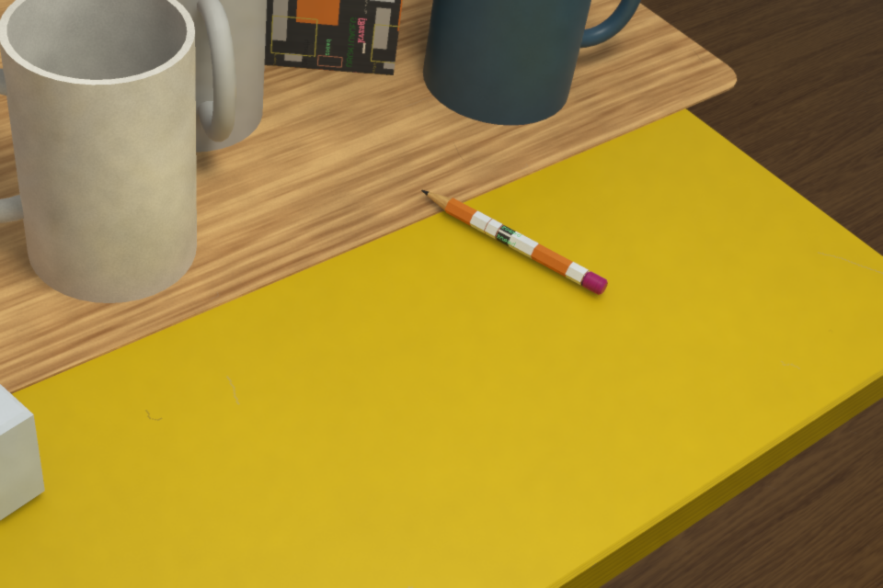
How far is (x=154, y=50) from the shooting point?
0.526 m

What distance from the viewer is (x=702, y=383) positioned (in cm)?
55.1

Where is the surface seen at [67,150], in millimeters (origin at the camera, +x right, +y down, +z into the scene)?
(-141, -54, 482)

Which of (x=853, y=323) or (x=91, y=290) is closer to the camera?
(x=91, y=290)

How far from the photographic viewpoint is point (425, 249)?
0.589 m

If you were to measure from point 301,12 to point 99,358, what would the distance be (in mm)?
226

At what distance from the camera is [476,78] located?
2.118ft

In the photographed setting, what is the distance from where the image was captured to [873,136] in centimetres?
201.2

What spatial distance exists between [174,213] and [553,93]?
0.227 m

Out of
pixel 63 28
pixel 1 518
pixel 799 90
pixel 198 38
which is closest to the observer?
pixel 1 518

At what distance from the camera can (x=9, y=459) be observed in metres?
0.439

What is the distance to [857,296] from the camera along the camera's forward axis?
60.5 centimetres

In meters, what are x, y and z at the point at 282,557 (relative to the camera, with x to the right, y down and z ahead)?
(-0.057, 0.095, 0.462)

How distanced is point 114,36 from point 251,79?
92mm

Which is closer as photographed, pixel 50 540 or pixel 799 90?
pixel 50 540

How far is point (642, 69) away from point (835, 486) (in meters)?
0.917

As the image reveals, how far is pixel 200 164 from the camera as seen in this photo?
0.609m
